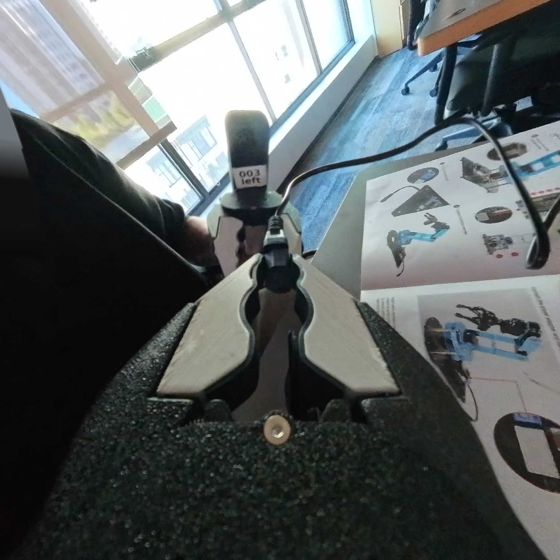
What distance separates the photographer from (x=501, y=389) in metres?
0.145

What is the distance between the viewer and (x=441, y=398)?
0.201 feet

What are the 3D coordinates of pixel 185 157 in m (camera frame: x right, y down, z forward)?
(-0.709, -0.922, 1.771)

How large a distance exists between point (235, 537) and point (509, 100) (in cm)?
144.3

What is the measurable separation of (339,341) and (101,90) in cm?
191.9

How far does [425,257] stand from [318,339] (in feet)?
0.654

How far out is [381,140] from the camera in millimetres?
1917

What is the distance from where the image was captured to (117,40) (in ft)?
4.416

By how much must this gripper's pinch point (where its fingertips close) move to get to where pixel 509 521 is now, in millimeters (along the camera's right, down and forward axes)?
(42, 59, -110)

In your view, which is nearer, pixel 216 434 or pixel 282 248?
pixel 216 434

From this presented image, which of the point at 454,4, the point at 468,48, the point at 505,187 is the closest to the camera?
the point at 505,187

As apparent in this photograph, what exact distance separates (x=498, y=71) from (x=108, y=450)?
1.258 m

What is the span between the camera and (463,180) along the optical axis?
26.6 centimetres

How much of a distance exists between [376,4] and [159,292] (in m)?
4.758

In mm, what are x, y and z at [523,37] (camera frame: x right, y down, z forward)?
(839, -836, 809)

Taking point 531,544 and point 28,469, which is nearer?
point 531,544

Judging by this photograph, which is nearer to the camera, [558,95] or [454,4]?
[454,4]

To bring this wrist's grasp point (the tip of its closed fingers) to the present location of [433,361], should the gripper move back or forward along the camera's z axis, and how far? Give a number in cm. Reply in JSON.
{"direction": "forward", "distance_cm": 1.9}

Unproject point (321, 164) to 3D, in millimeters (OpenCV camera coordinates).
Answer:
(381, -1056, 2156)

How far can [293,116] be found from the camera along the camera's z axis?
2.413 m

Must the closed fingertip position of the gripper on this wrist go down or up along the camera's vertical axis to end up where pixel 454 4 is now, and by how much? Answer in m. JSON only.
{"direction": "up", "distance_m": 0.646}

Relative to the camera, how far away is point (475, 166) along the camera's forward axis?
0.271 metres

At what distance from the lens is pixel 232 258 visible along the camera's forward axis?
20.0cm

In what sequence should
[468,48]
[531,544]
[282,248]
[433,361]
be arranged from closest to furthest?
[531,544] < [282,248] < [433,361] < [468,48]

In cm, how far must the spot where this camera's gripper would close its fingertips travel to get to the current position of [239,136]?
15.6

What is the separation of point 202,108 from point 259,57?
3.117 ft

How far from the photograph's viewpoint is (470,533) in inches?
1.51
